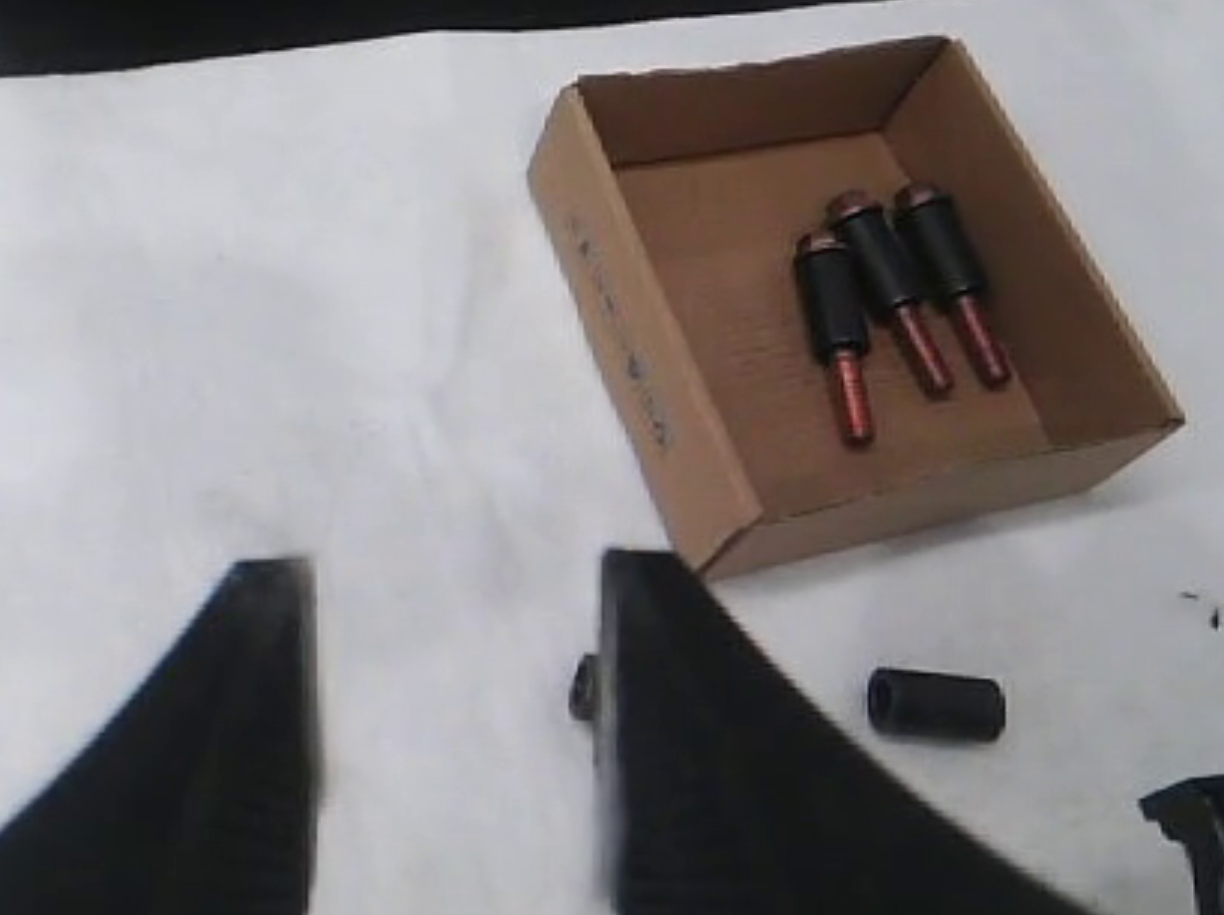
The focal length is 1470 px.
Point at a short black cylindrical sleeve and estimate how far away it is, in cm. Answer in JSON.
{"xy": [932, 704], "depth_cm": 41.4}
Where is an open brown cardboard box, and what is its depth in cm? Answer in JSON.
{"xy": [617, 306], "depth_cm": 45.0}
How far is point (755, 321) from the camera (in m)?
0.490
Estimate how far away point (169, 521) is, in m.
0.414
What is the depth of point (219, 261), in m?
0.461
